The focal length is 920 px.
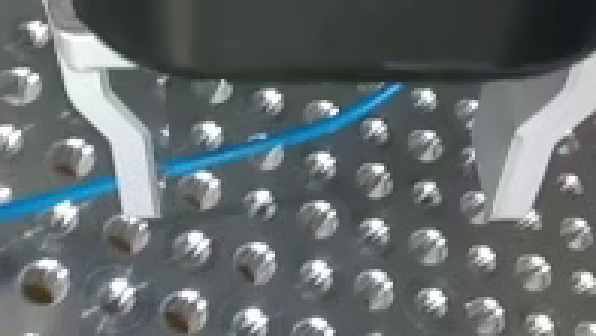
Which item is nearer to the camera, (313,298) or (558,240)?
(313,298)

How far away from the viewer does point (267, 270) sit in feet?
0.647

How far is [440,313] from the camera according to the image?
209 mm

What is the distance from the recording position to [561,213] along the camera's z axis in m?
0.239

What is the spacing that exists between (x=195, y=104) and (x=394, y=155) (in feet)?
0.168

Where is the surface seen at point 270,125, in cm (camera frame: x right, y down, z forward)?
(-0.6, -1.0, 21.5)

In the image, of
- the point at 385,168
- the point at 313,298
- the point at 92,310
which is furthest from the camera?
the point at 385,168

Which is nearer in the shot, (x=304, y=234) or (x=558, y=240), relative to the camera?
(x=304, y=234)

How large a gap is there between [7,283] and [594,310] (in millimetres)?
139

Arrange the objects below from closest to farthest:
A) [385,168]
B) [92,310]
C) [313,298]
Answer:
[92,310]
[313,298]
[385,168]

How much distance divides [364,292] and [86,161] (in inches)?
2.65

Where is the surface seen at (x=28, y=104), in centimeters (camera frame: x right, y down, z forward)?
(-5.7, -1.3, 19.2)

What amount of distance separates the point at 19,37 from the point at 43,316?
2.53 inches

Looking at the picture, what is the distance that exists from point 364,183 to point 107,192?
68 millimetres

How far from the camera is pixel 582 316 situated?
0.225 m

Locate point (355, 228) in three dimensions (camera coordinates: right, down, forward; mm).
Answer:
(13, 14, 211)

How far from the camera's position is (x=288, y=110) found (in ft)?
0.722

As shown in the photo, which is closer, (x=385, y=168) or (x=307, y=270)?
(x=307, y=270)

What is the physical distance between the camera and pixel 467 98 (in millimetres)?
245

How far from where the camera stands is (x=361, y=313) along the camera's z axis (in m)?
0.201

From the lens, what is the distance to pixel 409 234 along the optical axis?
216 mm

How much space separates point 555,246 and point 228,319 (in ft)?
0.297

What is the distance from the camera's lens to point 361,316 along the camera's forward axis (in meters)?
0.200
